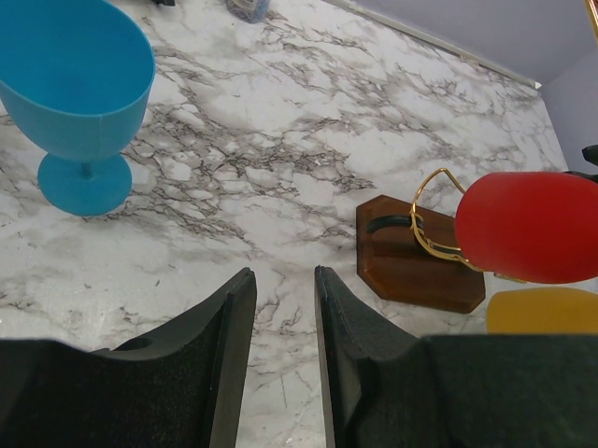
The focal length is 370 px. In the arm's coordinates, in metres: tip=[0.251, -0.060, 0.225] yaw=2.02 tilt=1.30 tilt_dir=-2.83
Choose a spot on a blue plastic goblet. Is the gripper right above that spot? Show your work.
Blue plastic goblet: at (78, 64)
Where the gripper would land: (183, 332)
Gap right in the picture ≈ -0.110 m
Gap up in the picture ≈ 0.155 m
Picture right, in the arm's axes = (cos(yaw), sin(yaw)) = (cos(2.02), sin(2.02)) = (-0.434, 0.901)
Picture up, in the arm's axes = (-sin(yaw), cos(yaw)) = (-0.901, -0.434)
Move = gap right × picture right + gap up × picture up = -0.110 × (-0.434, 0.901) + 0.155 × (-0.901, -0.434) = (-0.092, -0.166) m
Goal = tip + move = (0.251, -0.060) + (-0.092, -0.166) = (0.159, -0.226) m
Distance to move = √((-0.092)² + (-0.166)²) = 0.190 m
Lined up (within 0.02 m)? 0.190 ≥ 0.02, so no
